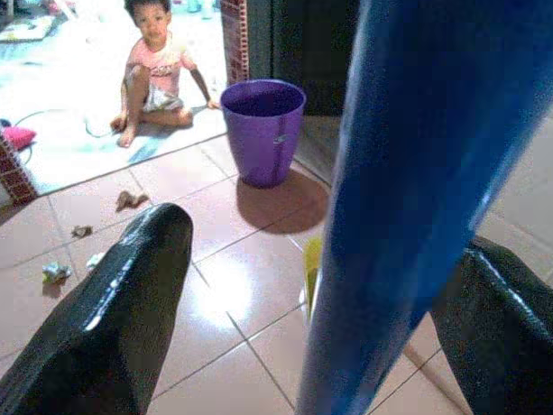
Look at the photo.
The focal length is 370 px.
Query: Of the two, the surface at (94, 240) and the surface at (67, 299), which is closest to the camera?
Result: the surface at (67, 299)
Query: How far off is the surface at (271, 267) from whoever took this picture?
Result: approximately 101.9cm
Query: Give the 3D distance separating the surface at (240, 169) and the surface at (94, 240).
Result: approximately 49.9cm
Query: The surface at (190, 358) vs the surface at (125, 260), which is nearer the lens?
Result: the surface at (125, 260)
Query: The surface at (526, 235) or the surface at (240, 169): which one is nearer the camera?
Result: the surface at (526, 235)
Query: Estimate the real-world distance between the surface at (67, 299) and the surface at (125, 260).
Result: approximately 1.2cm
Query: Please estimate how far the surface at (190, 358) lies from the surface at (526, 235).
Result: approximately 81.5cm
